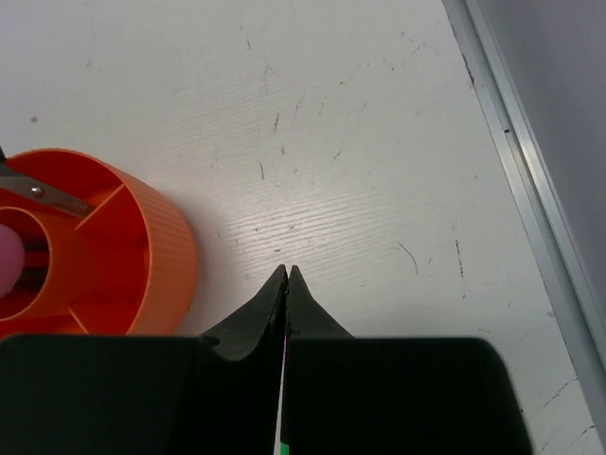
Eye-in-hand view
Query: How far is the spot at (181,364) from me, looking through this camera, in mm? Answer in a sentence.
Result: The estimated depth of the spot at (181,364) from the camera is 33 millimetres.
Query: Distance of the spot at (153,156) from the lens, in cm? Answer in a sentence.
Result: Along the camera's viewing axis, the spot at (153,156) is 32.7 centimetres out.
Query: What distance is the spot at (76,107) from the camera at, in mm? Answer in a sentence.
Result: From the lens, the spot at (76,107) is about 344 millimetres away.
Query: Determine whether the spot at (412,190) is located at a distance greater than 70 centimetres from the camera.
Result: nope
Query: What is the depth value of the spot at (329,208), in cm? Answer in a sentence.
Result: The spot at (329,208) has a depth from the camera of 30.3 centimetres.
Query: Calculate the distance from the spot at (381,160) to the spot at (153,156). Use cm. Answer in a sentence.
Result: The vector from the spot at (381,160) to the spot at (153,156) has a length of 19.8 centimetres.
